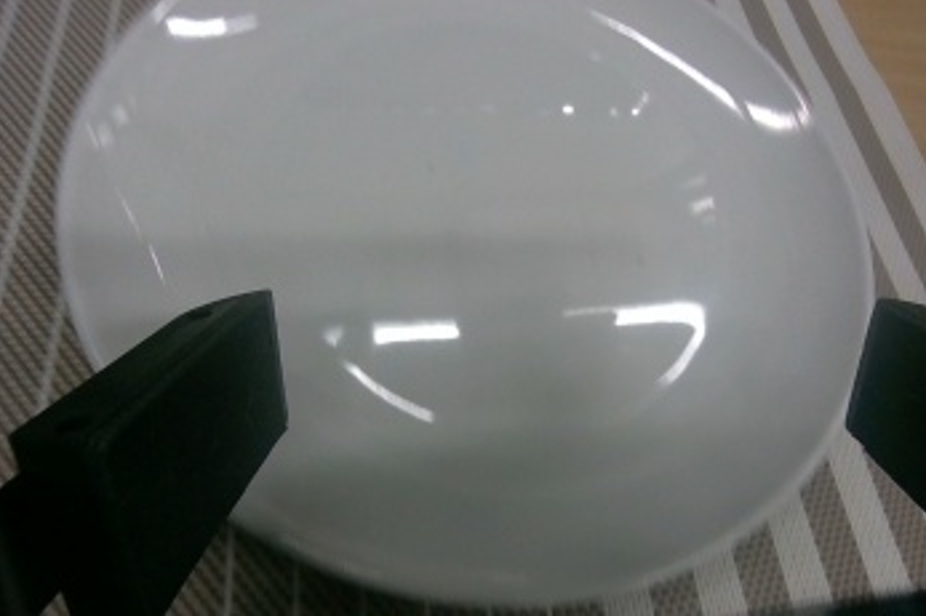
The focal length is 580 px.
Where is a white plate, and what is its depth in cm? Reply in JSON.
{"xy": [465, 244], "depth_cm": 15.7}
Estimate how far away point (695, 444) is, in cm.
13.8
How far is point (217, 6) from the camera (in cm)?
16.0
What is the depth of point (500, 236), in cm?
16.0
